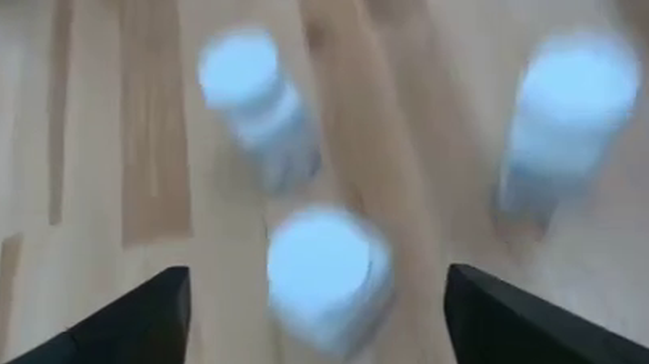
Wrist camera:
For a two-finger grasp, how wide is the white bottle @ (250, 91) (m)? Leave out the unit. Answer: 0.037
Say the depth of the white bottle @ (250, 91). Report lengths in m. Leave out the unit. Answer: 0.235
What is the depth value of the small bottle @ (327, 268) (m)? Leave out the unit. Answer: 0.192
